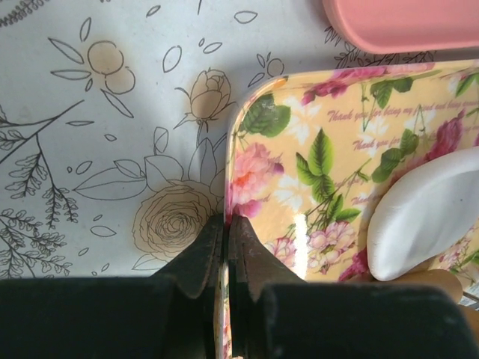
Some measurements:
Q1. how far forward must the claw go to be level with the floral tray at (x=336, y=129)
1: 37 mm
2: 72 mm
3: 272 mm
4: 140 mm
A1. 1

Q2. How far must you still advance to be level with the smooth white dough?
1: 64 mm
2: 32 mm
A2. 2

Q3. How much do the fingers need to go left or right to get in line with the smooth white dough?
1: left: 122 mm
2: right: 122 mm
A3. 2

Q4. Relative to the gripper, how far over to the left or right is the floral tray?
1: right: 51 mm
2: left: 51 mm
A4. 1

